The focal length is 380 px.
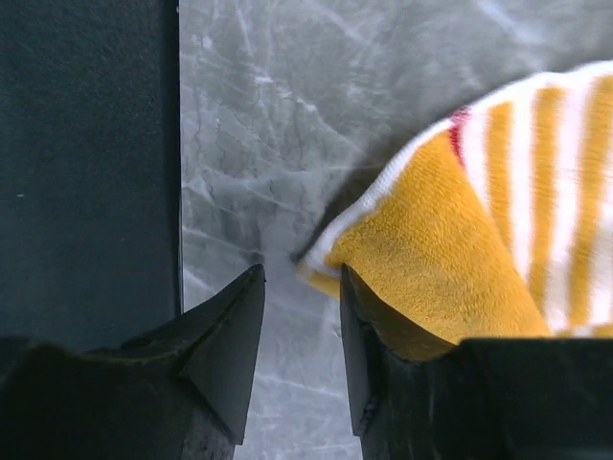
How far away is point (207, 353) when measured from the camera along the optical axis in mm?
79

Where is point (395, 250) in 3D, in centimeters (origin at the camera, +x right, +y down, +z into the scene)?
(2.8, 0.8, 13.2)

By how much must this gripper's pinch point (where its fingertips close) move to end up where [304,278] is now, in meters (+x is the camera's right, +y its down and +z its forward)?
(0.001, 0.002, 0.005)

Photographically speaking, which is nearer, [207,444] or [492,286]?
[207,444]

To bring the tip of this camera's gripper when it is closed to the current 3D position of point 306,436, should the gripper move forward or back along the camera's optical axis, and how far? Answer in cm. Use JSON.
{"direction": "forward", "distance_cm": 8.7}

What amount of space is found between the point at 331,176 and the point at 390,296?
0.170ft

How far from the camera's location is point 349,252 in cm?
13.9

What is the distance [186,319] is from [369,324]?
44 mm

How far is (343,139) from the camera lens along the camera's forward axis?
0.12 m

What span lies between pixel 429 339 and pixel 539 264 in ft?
0.34

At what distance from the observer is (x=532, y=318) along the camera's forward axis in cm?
14.4

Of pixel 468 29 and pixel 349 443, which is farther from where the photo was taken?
pixel 349 443

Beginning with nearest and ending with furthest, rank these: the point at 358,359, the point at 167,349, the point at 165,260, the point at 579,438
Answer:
1. the point at 579,438
2. the point at 167,349
3. the point at 358,359
4. the point at 165,260

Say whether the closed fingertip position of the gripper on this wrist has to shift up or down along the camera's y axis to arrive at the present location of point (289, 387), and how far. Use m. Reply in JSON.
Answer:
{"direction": "down", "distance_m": 0.068}

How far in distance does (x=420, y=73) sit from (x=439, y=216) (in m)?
0.04

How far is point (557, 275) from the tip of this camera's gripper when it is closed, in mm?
108

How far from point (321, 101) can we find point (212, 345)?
7.8 centimetres

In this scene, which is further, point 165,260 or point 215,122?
point 165,260

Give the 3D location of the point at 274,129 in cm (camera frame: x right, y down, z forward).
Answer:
(-1.3, -3.1, 12.0)

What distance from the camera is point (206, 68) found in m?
0.11

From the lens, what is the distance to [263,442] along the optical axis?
0.23m

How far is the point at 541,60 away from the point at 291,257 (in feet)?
0.36

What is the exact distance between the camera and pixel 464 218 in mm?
122

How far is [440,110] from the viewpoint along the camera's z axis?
124mm

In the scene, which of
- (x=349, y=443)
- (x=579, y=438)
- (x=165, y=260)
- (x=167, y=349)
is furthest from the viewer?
(x=349, y=443)

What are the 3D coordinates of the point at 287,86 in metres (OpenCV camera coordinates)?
(-0.008, -0.043, 0.113)

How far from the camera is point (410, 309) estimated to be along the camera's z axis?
0.482ft
